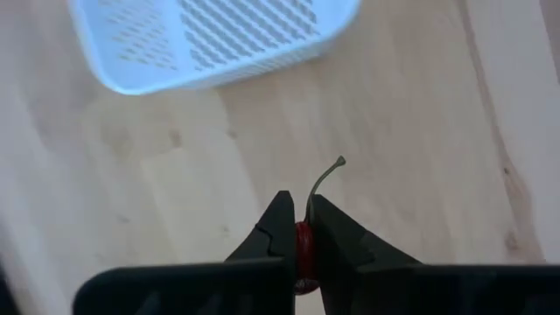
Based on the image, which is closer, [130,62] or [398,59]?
[130,62]

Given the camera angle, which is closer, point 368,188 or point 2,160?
point 368,188

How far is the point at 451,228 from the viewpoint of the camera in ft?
0.690

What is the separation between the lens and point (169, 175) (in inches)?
9.71

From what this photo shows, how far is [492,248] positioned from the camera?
0.207 metres

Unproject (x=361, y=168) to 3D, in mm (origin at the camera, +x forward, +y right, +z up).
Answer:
(215, 61, -7)

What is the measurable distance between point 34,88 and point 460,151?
36.6cm

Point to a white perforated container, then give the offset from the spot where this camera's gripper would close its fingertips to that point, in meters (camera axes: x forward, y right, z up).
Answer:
[210, 35], offset (0.108, -0.065, 0.115)

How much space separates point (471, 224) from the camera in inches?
8.16

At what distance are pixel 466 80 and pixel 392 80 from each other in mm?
49

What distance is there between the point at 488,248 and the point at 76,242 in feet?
1.192

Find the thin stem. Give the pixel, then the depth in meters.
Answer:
[321,178], 0.220 meters

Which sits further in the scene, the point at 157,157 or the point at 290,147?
the point at 157,157

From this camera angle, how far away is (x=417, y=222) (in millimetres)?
214

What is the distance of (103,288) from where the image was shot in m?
0.036

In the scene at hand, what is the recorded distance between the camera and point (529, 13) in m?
0.181

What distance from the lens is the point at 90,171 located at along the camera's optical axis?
261 millimetres

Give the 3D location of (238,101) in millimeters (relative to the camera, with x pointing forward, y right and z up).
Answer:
(225, -35, 46)

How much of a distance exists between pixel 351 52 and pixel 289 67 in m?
0.046
